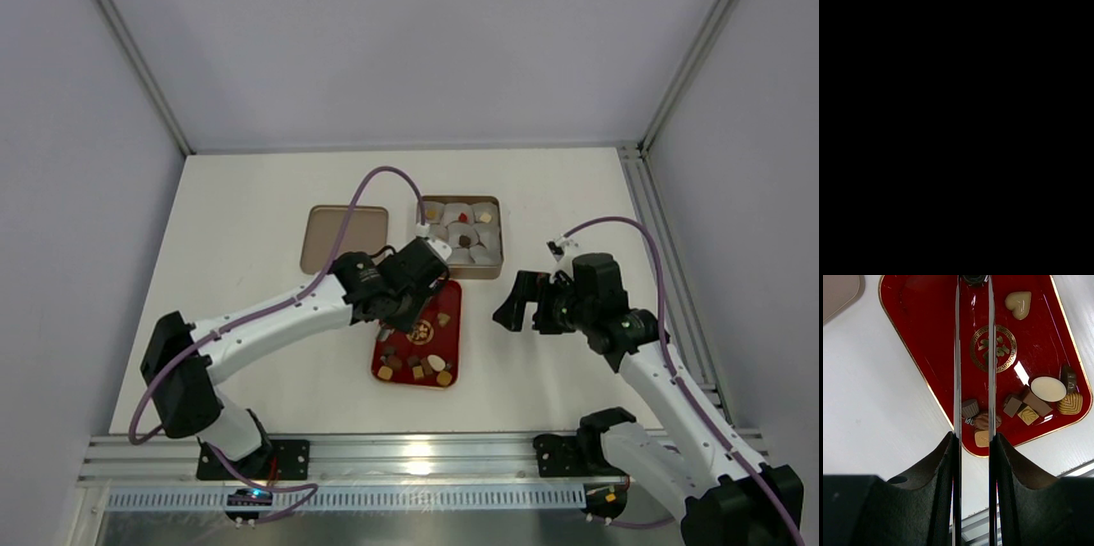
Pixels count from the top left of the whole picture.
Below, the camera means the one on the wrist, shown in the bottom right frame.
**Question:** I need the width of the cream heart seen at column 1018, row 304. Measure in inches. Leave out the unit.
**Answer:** 1.0

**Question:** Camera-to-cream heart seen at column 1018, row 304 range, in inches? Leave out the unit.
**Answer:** 9.0

